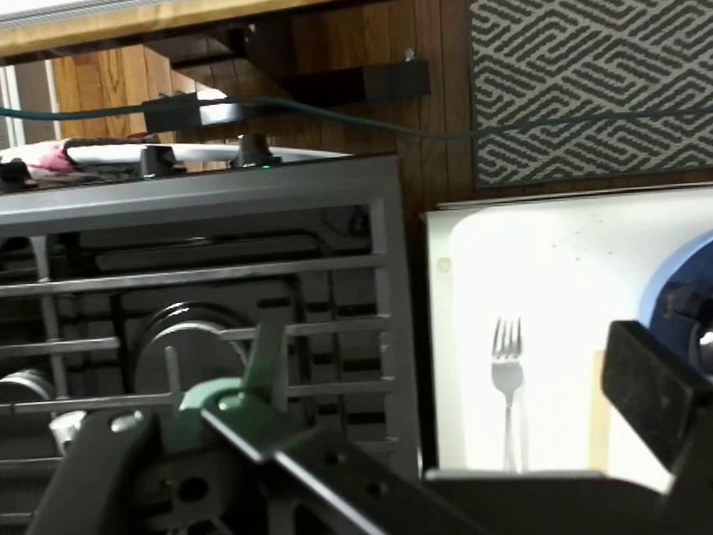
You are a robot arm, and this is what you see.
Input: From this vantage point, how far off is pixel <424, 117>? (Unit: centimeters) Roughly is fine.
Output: ~142 cm
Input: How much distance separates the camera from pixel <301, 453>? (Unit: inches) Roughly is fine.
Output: ~4 in
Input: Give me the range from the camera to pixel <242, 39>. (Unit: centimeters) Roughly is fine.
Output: ~75 cm
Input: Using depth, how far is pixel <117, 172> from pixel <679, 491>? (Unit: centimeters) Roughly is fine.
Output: ~65 cm
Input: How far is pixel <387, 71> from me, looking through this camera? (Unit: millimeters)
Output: ~1350 mm
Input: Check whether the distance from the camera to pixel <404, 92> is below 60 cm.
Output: no
